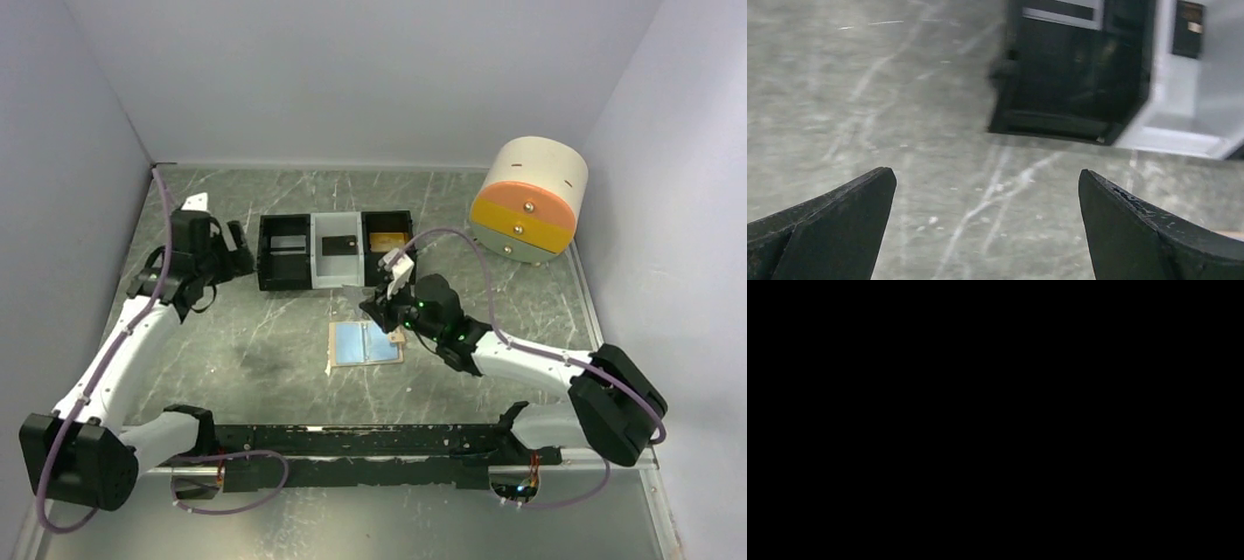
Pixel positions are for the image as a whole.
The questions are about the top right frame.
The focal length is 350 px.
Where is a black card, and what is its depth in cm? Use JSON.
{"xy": [1187, 28], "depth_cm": 36.8}
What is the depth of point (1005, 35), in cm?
27.0
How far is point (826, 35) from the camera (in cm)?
29.4
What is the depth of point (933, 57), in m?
0.31
